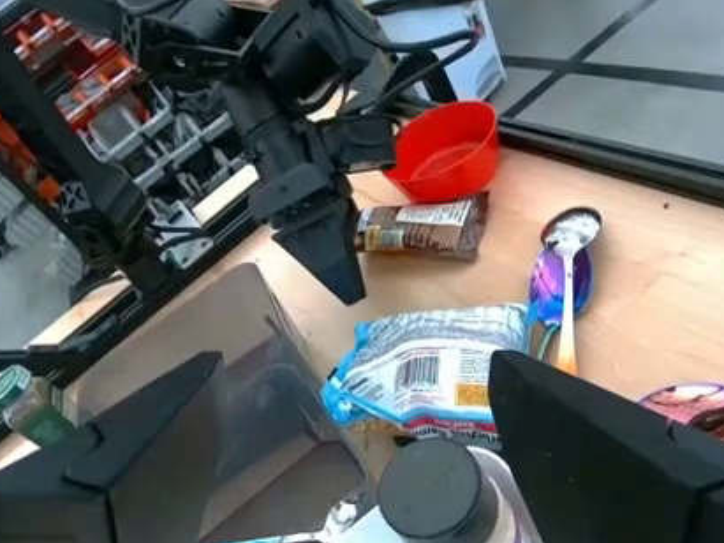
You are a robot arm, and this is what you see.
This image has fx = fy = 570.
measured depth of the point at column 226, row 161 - 2.277 m
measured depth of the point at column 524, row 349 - 0.370 m
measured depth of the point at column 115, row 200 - 0.591 m
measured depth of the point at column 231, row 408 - 0.384 m
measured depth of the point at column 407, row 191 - 0.551 m
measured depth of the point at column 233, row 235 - 0.694 m
